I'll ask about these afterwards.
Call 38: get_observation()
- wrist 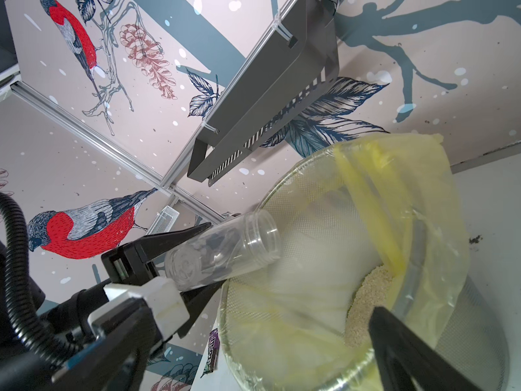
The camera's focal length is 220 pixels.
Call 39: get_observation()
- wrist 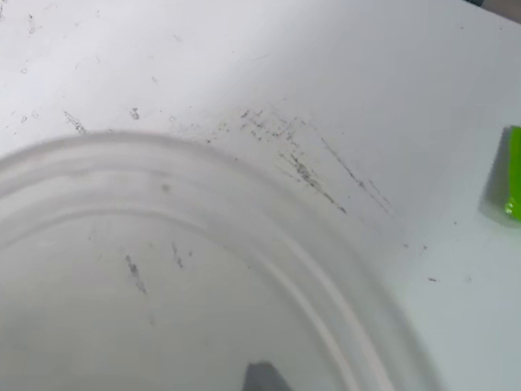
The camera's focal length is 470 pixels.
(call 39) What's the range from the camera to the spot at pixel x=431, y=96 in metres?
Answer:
0.288
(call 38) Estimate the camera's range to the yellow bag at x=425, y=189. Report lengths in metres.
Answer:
0.161
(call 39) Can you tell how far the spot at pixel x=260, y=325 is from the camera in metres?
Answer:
0.216
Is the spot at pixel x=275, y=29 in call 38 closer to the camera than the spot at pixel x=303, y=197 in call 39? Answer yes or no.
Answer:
No.
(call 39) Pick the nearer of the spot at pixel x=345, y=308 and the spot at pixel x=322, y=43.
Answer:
spot at pixel x=345, y=308
